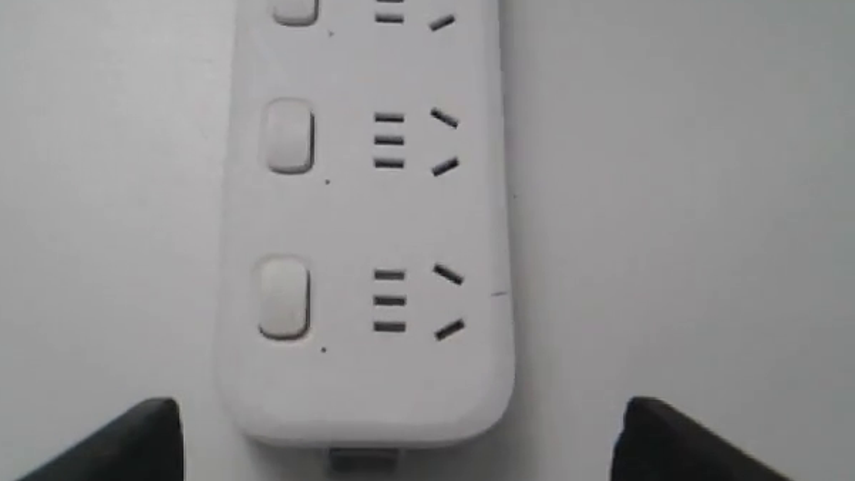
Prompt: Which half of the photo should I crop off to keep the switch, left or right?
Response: right

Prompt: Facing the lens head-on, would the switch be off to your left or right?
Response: right

